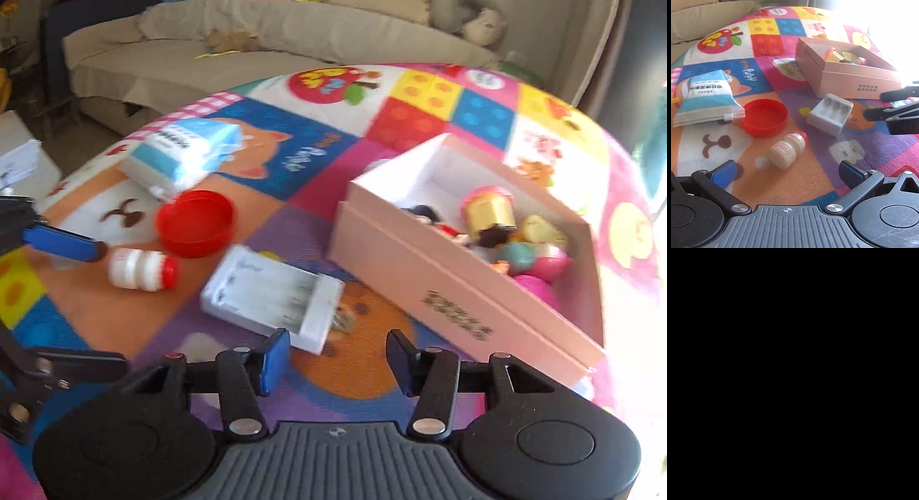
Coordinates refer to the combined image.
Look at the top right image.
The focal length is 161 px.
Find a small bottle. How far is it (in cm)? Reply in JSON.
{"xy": [787, 150], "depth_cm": 15.2}
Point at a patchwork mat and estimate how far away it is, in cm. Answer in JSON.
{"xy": [765, 45], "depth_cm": 43.2}
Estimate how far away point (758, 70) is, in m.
0.34
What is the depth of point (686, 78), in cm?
29.7
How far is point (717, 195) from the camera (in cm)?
6.8
